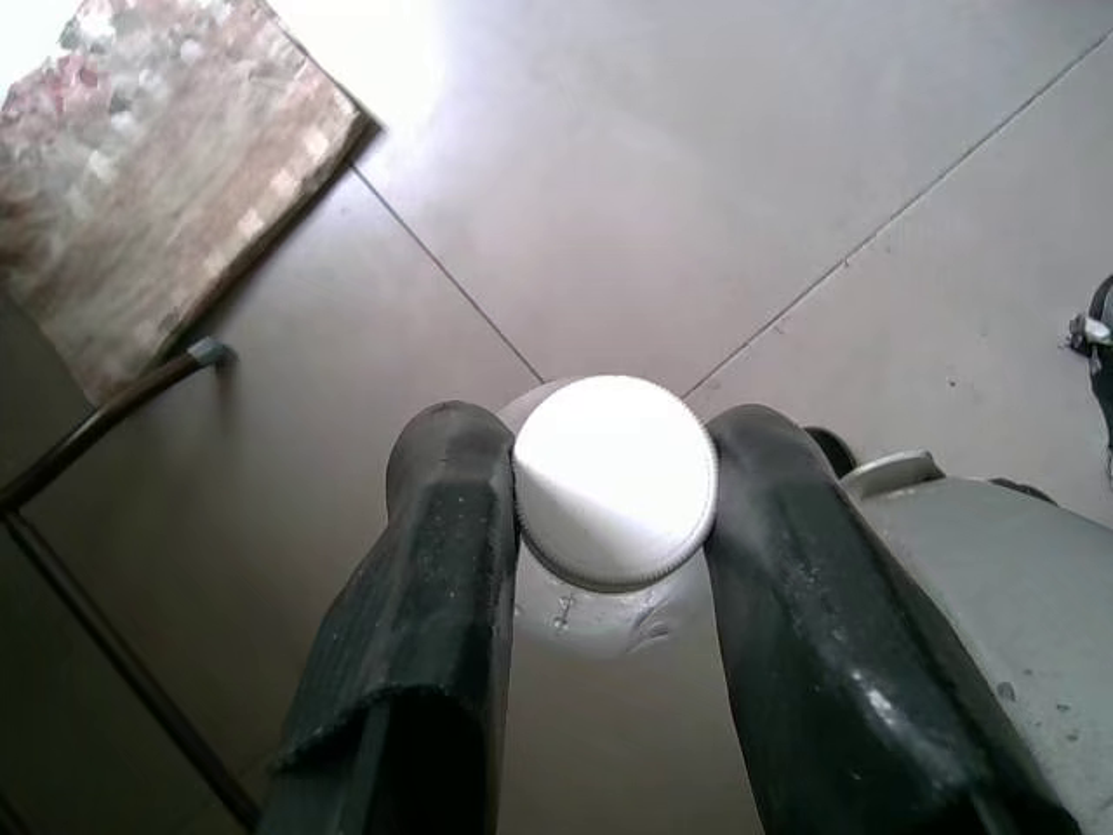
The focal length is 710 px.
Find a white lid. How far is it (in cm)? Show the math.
Location: (616, 470)
Edges: (614, 376), (614, 588)
Size in pixels = 588 - 376 = 212 px
Real size ≈ 2.8 cm
Depth = focal length * real size / size in pixels = 710 * 2.8 / 212 = 9.4 cm
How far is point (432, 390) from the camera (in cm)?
67.2
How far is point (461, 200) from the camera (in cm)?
63.7
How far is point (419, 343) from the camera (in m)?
0.667
